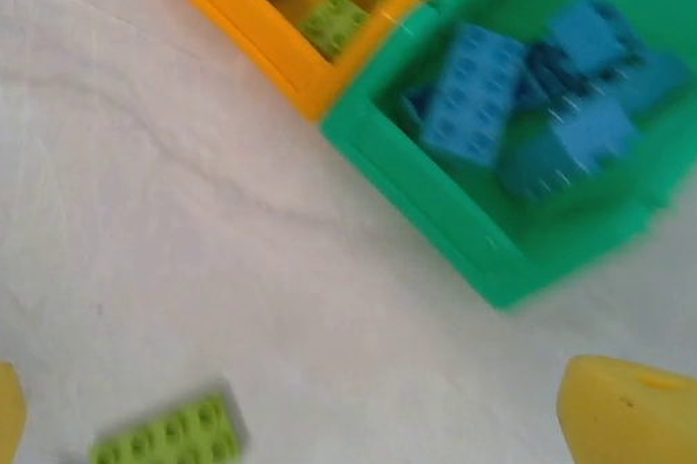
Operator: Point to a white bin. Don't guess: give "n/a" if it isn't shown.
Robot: n/a
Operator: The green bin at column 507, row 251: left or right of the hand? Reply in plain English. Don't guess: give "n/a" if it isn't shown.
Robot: To grasp the green bin at column 507, row 251, the jaws have to slide right.
